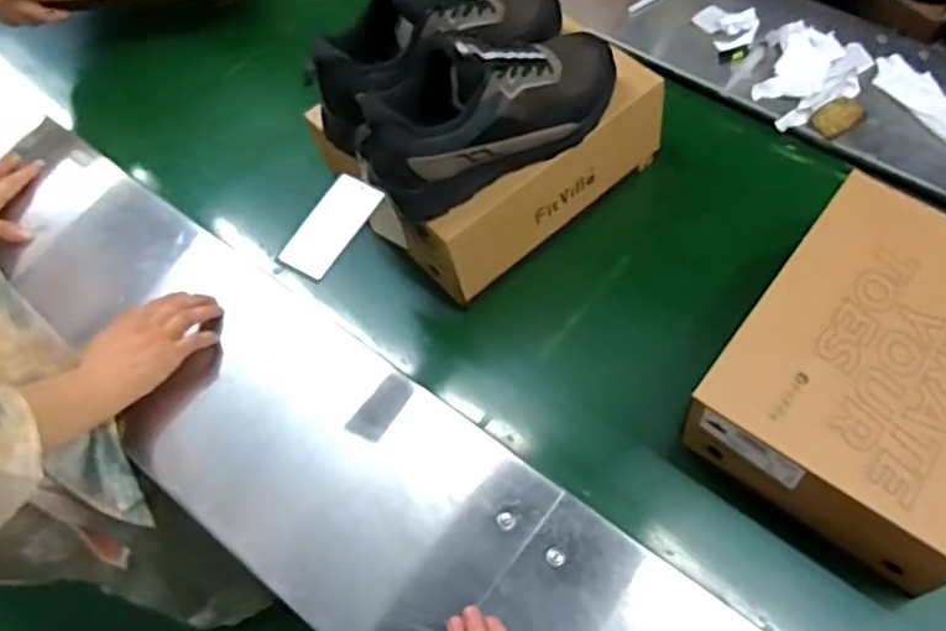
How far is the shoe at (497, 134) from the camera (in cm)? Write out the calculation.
Opposite edges: (366, 176), (612, 49)
Actual size parallel to the image plane ≈ 28.2 cm
Size in pixels = √((612 − 366)² + (176 − 49)²) = 277 px
Focal length ≈ 740 px
Distance = focal length × actual size ÷ size in pixels = 740 × 28.2 ÷ 277 = 75.3 cm
